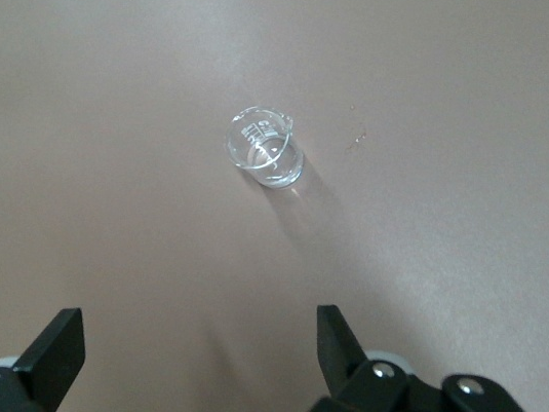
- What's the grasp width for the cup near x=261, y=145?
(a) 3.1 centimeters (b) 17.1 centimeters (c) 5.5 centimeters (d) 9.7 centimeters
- c
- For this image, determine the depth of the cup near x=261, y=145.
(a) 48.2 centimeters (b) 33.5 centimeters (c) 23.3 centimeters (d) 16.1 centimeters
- b
